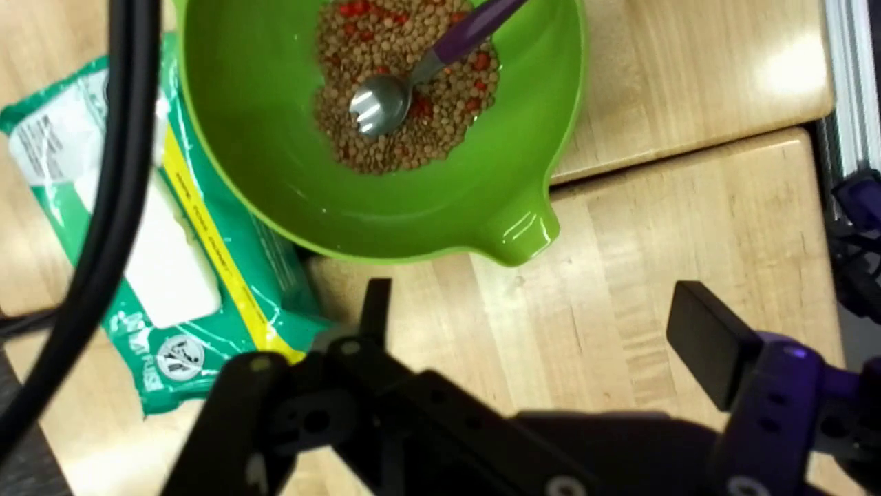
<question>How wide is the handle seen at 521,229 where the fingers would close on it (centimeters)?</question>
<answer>3.7 centimetres</answer>
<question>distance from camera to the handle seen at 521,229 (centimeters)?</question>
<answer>24.1 centimetres</answer>
